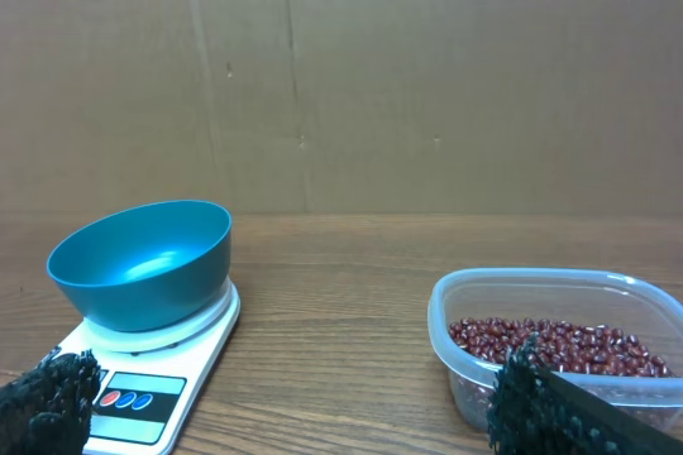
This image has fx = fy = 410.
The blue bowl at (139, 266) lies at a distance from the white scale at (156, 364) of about 0.142 m.
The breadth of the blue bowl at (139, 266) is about 0.135 m.
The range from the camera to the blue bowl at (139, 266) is 0.449 m.
